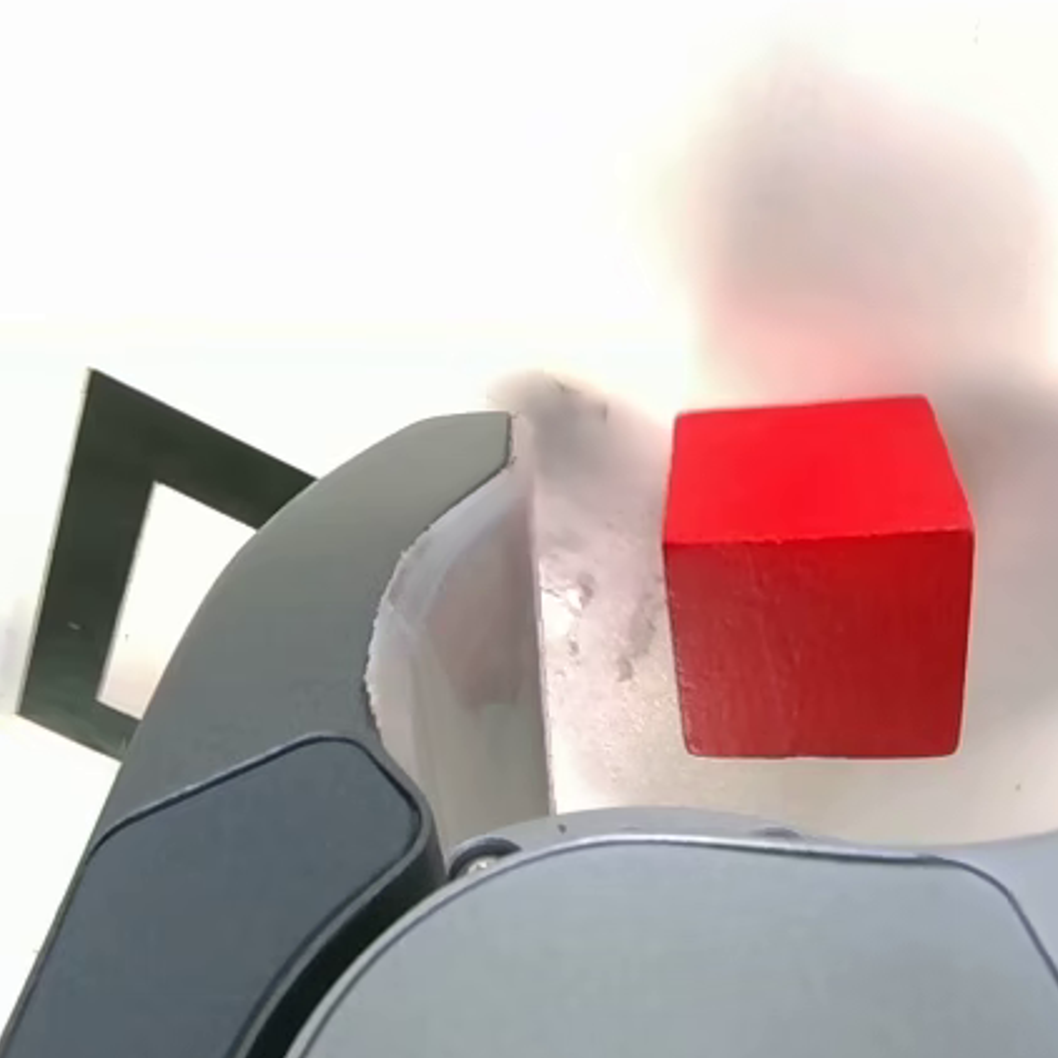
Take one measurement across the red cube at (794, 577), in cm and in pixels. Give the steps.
Actual size ≈ 3.7 cm
Opposite edges: (665, 577), (971, 577)
Size in pixels = 971 - 665 = 306 px
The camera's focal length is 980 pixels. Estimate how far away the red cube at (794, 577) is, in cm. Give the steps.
Depth = focal length * actual size / size in pixels = 980 * 3.7 / 306 = 11.8 cm
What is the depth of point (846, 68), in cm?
13.4
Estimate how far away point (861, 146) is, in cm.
13.9
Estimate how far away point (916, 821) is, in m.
0.21
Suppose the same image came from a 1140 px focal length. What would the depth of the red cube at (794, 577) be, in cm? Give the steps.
Depth = focal length * actual size / size in pixels = 1140 * 3.7 / 306 = 13.8 cm
